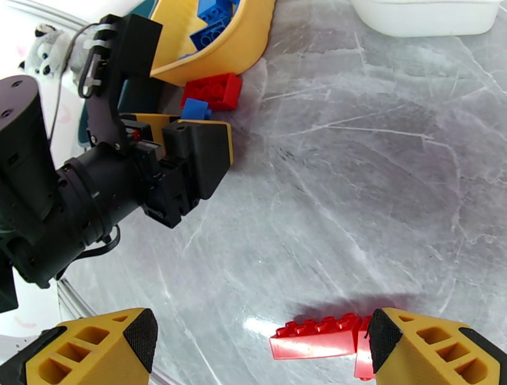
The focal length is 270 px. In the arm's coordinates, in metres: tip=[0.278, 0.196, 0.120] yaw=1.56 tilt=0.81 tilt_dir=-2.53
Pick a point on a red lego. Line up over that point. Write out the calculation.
Red lego: at (317, 339)
Where the gripper would land: (342, 279)
Gap right in the image ≈ -0.008 m
Gap up in the image ≈ -0.037 m
Image right, in the arm's axes = (cos(yaw), sin(yaw)) = (cos(1.56), sin(1.56)) = (0.011, 1.000)
Image up, in the arm's axes = (-sin(yaw), cos(yaw)) = (-1.000, 0.011)
Move = gap right · image right + gap up · image up = -0.008 · (0.011, 1.000) + (-0.037) · (-1.000, 0.011) = (0.037, -0.008) m
Goal = tip + move = (0.278, 0.196) + (0.037, -0.008) = (0.315, 0.188) m
Distance to move = √(0.037² + (-0.008)²) = 0.038 m
Lined up before moving (within 0.02 m)? 0.038 ≥ 0.02, so no
